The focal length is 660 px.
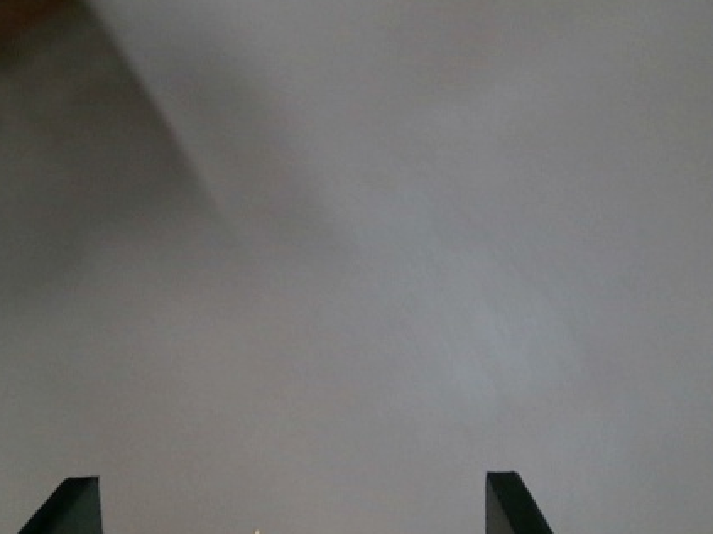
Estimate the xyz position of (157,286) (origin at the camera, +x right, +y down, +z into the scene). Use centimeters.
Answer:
(-13.3, 1.3, 43.4)

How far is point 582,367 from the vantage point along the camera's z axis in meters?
0.458

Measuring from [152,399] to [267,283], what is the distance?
11.3 cm

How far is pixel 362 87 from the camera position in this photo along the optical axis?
0.424m

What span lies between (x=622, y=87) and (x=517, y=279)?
0.145 meters

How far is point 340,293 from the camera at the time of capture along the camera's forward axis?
1.449ft

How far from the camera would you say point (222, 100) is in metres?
0.420

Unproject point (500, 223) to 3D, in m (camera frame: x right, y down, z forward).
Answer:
(0.096, -0.029, 0.441)

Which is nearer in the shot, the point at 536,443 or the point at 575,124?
the point at 575,124

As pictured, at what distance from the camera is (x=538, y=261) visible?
0.446 meters

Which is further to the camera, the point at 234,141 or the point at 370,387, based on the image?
the point at 370,387

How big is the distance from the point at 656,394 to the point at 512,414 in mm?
102

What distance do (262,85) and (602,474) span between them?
357mm

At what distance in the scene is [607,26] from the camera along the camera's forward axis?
427mm

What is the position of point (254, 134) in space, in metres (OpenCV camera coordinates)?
(-0.067, -0.087, 0.424)

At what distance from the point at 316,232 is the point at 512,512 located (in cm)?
31.8

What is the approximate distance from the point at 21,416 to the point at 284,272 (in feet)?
0.677

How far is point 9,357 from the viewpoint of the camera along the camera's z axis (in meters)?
0.435

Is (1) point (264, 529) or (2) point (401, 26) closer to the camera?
(2) point (401, 26)

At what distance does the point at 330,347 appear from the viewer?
446mm

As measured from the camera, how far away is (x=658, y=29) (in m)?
0.429
